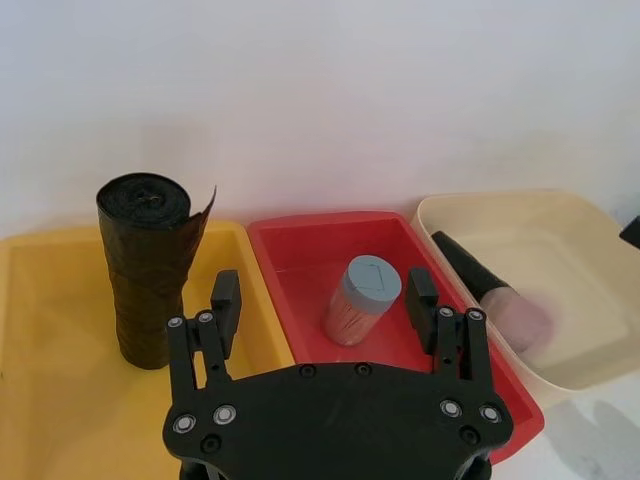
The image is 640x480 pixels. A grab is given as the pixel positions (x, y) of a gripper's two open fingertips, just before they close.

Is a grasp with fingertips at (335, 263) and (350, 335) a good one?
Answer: Yes

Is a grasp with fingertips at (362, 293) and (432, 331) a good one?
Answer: No

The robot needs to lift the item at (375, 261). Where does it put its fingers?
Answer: [[328, 277], [395, 319]]

